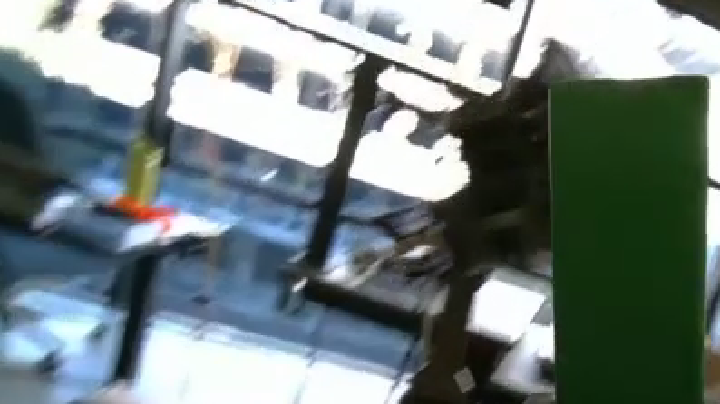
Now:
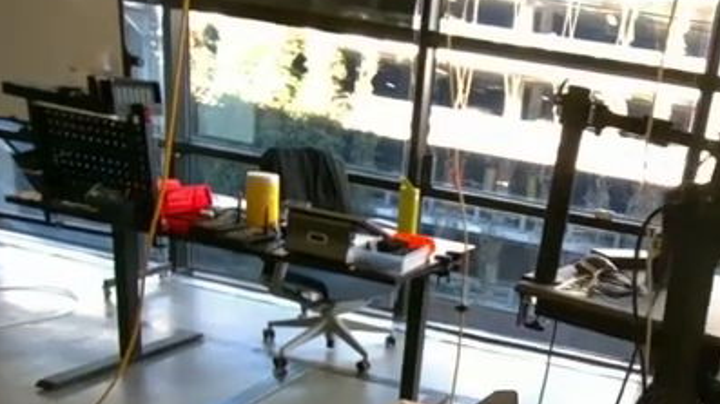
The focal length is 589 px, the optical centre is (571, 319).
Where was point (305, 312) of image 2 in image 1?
out of view
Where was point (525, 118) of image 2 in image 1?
[302, 103]
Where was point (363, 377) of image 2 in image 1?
[49, 379]
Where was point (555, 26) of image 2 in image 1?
[343, 14]
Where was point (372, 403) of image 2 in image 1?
[61, 402]
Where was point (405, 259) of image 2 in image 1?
[128, 231]
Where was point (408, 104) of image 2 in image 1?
[153, 58]
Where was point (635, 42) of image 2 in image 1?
[432, 51]
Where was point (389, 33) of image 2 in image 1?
out of view
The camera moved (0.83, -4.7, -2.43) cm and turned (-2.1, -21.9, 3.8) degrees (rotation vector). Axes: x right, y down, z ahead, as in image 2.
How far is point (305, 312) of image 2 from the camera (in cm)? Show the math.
Match in image 1: out of view, so can't triangulate
Depth: about 312.9 cm
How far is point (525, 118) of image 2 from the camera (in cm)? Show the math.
Match in image 1: (302, 103)
Lens distortion: small
Without the rotation = (302, 103) rotated by (2.1, 21.9, -3.8) degrees = (529, 109)
Disparity in y = 109 - 118 = -9 px, too small to triangulate
Depth: about 331.6 cm
